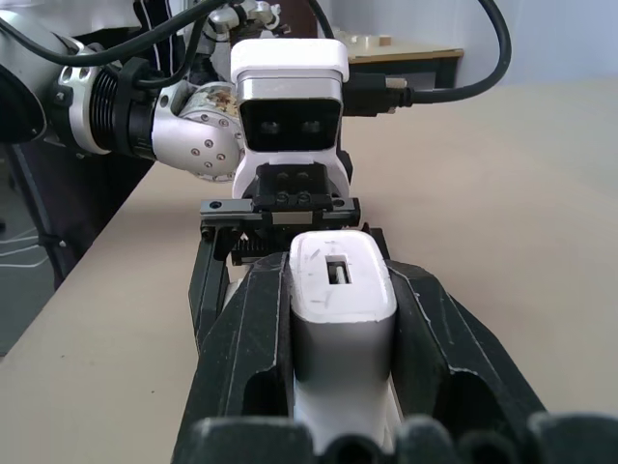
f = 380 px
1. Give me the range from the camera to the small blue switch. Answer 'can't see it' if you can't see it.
can't see it
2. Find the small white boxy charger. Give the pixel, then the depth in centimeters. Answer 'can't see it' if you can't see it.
x=340, y=291, 8.0 cm
